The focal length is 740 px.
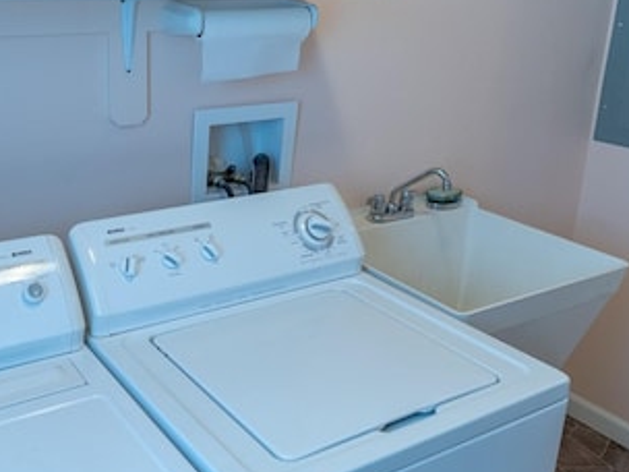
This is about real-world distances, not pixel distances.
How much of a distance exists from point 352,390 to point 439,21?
1.23 metres

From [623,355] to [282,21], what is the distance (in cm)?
181

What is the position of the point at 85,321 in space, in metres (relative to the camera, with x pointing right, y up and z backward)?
(-0.42, -0.16, -1.31)

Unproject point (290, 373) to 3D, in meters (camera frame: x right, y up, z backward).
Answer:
(-0.05, -0.23, -1.28)

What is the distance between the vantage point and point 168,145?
5.52 ft

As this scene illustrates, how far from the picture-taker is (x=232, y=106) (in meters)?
1.76

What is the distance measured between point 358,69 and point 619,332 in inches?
56.0

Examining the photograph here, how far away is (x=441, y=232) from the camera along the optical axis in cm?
217

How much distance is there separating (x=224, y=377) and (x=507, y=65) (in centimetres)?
151

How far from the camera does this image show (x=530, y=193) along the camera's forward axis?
103 inches

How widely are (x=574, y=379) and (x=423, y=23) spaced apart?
5.11ft

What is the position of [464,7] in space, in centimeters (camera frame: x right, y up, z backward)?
(41, 65, -215)

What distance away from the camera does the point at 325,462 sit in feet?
3.53

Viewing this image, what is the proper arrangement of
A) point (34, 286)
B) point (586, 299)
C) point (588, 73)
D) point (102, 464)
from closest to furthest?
point (102, 464)
point (34, 286)
point (586, 299)
point (588, 73)

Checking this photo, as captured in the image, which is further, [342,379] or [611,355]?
[611,355]

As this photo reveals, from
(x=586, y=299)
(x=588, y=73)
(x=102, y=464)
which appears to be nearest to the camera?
(x=102, y=464)

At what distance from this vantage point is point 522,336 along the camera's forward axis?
1.80 metres

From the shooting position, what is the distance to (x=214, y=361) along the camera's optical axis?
1.29 metres

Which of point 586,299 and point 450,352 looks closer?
point 450,352

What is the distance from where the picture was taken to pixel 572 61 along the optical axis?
2.53m

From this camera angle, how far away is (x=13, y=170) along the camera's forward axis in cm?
145

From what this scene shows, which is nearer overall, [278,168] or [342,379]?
[342,379]

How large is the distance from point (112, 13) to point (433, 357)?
928 millimetres
